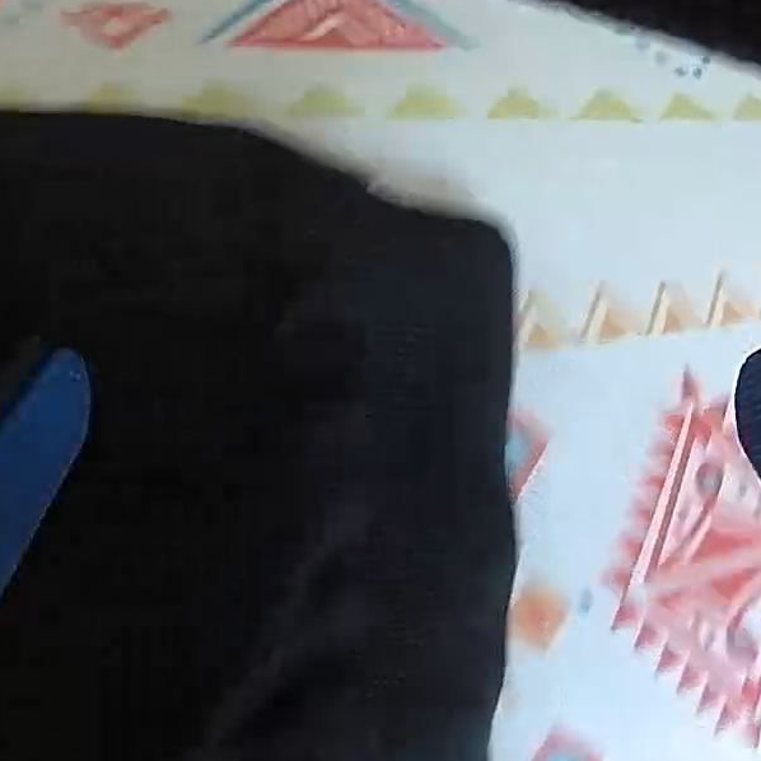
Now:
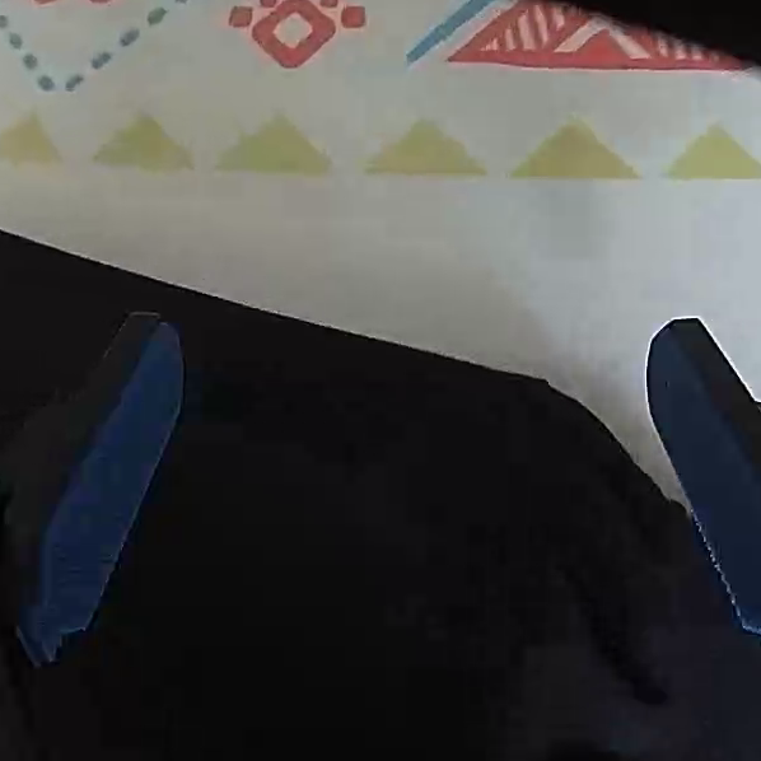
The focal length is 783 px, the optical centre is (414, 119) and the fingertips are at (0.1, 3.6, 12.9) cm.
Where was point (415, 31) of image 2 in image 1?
[205, 25]
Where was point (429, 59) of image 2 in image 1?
[214, 44]
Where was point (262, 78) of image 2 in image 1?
[93, 58]
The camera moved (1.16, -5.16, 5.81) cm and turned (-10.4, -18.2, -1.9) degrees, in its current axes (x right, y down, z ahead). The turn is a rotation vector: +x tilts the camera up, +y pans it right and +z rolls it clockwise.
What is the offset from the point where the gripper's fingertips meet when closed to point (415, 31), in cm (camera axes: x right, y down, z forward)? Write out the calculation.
In image 1: (205, 25)
Lens distortion: small
Corrected for the turn = (205, 25) rotated by (10.4, 18.2, 1.9) degrees = (462, -122)
Parallax in y = -122 - 31 = -153 px
Pixels from centre = -122 - 119 = -241 px
Depth = (focal length · move down - pixels from centre · move ahead) / parallax = (783 · (-5.16) - (-241) · 5.81) / (-153) = (-4040.28 - (-1400.21)) / (-153) = -2640.07 / (-153) = 17.3 cm
Right of the camera = (x - centre x) · depth / focal length = (415 - 414) · 17.3 / 783 = 0.0 cm
Down from the camera = (y - centre y) · depth / focal length = (31 - 119) · 17.3 / 783 = -1.9 cm
Offset = (right, down, depth) - fingertips = (0.0, -1.9, 17.3) - (0.1, 3.6, 12.9) = (-0.1, -5.5, 4.4) cm
Would closing now pinch that exact spot? no
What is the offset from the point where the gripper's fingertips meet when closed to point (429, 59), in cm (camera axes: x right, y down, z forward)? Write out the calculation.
In image 1: (214, 44)
Lens distortion: small
Corrected for the turn = (214, 44) rotated by (10.4, 18.2, 1.9) degrees = (470, -103)
Parallax in y = -103 - 59 = -162 px
Pixels from centre = -103 - 119 = -222 px
Depth = (focal length · move down - pixels from centre · move ahead) / parallax = (783 · (-5.16) - (-222) · 5.81) / (-162) = (-4040.28 - (-1289.82)) / (-162) = -2750.46 / (-162) = 17.0 cm
Right of the camera = (x - centre x) · depth / focal length = (429 - 414) · 17.0 / 783 = 0.3 cm
Down from the camera = (y - centre y) · depth / focal length = (59 - 119) · 17.0 / 783 = -1.3 cm
Offset = (right, down, depth) - fingertips = (0.3, -1.3, 17.0) - (0.1, 3.6, 12.9) = (0.2, -4.9, 4.1) cm
Would closing now pinch that exact spot? no
